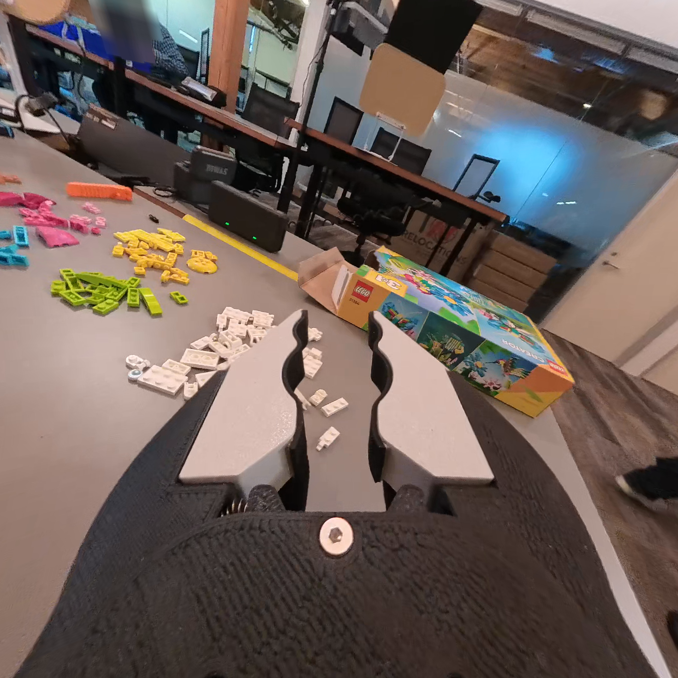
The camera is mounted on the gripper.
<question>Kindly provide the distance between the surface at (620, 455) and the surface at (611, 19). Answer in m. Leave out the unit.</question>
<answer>3.432</answer>
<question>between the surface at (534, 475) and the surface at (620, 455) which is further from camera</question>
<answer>surface at (620, 455)</answer>
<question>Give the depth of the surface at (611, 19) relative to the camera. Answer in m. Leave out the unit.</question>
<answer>2.340</answer>
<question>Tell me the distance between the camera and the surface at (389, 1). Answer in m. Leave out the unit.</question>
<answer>2.908</answer>
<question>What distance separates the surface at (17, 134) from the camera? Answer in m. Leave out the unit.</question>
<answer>0.446</answer>
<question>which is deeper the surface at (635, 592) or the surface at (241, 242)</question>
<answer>surface at (635, 592)</answer>
